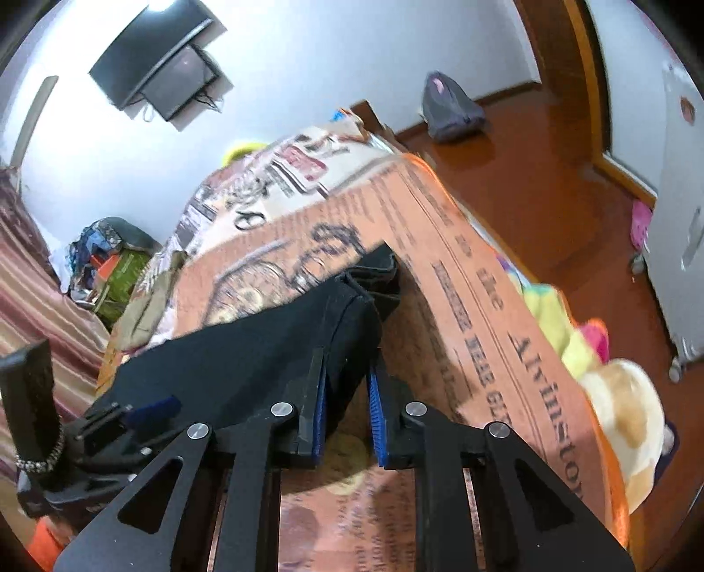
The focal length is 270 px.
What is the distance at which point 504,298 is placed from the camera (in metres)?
0.173

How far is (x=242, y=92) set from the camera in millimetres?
1104

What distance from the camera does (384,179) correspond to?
0.341 m

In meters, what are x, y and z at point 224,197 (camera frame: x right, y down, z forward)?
(-0.325, -0.256, 0.657)

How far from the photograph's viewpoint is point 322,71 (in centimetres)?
110.9

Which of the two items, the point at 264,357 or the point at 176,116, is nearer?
the point at 264,357

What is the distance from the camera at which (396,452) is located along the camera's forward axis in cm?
6.4

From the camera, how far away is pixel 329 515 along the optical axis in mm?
119

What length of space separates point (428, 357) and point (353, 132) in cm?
58.2

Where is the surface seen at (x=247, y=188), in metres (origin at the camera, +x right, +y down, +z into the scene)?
(-0.229, -0.246, 0.586)

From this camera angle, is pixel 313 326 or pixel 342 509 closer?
pixel 342 509

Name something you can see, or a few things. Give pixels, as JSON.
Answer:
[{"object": "screen", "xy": [159, 75]}]

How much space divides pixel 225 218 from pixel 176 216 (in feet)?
4.782

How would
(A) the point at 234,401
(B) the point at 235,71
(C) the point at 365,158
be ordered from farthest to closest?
1. (B) the point at 235,71
2. (C) the point at 365,158
3. (A) the point at 234,401

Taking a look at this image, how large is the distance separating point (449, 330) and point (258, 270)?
0.815ft

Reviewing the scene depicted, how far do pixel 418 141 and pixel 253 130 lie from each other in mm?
954

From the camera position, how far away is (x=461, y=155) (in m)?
1.127

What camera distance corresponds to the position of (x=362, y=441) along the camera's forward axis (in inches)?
5.76
